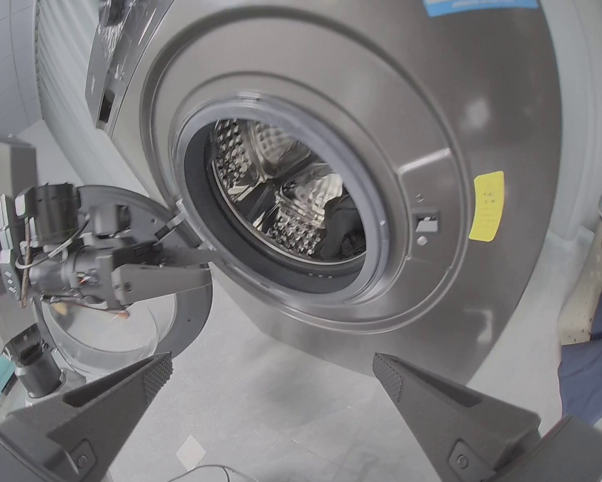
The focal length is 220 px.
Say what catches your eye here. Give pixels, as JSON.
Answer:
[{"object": "thin cable", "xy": [228, 481]}]

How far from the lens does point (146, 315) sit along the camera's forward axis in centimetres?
38.0

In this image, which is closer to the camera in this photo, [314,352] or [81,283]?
[81,283]

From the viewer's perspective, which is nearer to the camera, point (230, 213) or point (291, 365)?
point (230, 213)

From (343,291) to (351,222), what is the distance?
0.160m

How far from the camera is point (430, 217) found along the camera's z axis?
0.533 feet

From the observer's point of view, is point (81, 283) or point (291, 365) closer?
point (81, 283)

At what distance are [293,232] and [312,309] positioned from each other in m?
0.281

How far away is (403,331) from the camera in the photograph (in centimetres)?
27.7

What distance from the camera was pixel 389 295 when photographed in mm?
251

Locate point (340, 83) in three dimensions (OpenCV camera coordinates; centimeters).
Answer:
(3.0, -10.6, 12.8)

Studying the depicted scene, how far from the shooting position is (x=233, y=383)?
1.902 feet

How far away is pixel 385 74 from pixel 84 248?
0.280 meters

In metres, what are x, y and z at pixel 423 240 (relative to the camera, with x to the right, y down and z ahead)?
(0.107, -0.001, 0.180)

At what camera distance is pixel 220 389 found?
57.4cm

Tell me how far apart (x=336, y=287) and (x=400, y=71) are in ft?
0.879

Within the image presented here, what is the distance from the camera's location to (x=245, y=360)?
64.2 centimetres

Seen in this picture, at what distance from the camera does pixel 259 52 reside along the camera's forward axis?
0.425 feet
